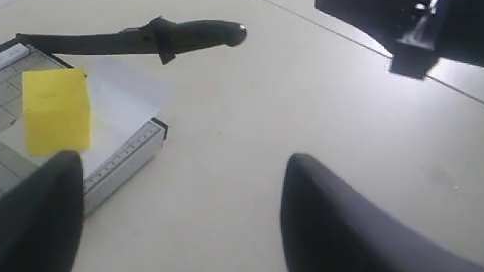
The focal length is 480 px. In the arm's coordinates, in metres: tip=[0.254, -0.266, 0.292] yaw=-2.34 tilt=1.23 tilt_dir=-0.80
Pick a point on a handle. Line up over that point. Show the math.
Handle: at (207, 35)
Where the gripper would land: below the picture
Offset right in the picture ≈ 0.041 m
Offset up in the picture ≈ 0.283 m
Picture right, in the arm's axes = (cos(yaw), sin(yaw)) = (cos(-2.34), sin(-2.34)) = (-0.696, -0.718)
Picture up, in the arm's axes = (-sin(yaw), cos(yaw)) = (0.718, -0.696)
Move = offset right × picture right + offset up × picture up = 0.041 × (-0.696, -0.718) + 0.283 × (0.718, -0.696) = (0.175, -0.226) m
Target = tip + move = (0.254, -0.266) + (0.175, -0.226) = (0.429, -0.492) m
Distance to move = √(0.175² + (-0.226)²) = 0.286 m
Lined up to begin with (within 0.02 m)? 0.286 ≥ 0.02, so no
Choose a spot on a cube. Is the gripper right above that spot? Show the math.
Cube: at (56, 111)
Where the gripper would land: below the picture
Offset right in the picture ≈ -0.091 m
Offset up in the picture ≈ 0.252 m
Picture right, in the arm's axes = (cos(yaw), sin(yaw)) = (cos(-2.34), sin(-2.34)) = (-0.696, -0.718)
Picture up, in the arm's axes = (-sin(yaw), cos(yaw)) = (0.718, -0.696)
Move = offset right × picture right + offset up × picture up = -0.091 × (-0.696, -0.718) + 0.252 × (0.718, -0.696) = (0.244, -0.110) m
Target = tip + move = (0.254, -0.266) + (0.244, -0.110) = (0.498, -0.376) m
Distance to move = √(0.244² + (-0.110)²) = 0.268 m
Lined up (within 0.02 m)? 0.268 ≥ 0.02, so no
